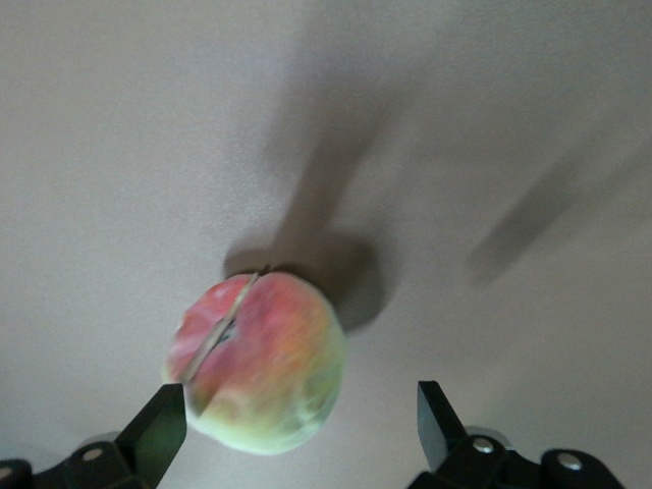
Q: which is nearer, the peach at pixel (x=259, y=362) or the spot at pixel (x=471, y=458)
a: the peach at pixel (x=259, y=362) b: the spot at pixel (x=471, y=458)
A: b
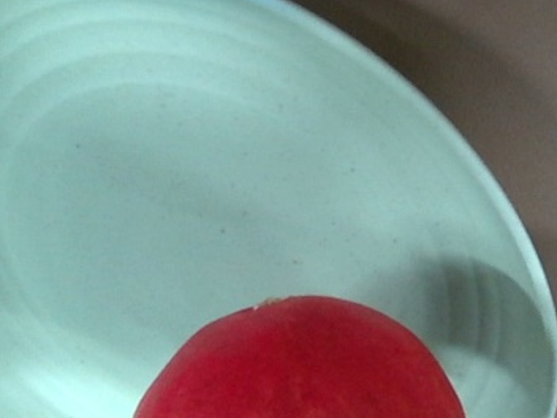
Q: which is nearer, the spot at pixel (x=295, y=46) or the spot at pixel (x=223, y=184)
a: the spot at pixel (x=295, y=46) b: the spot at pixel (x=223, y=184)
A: a
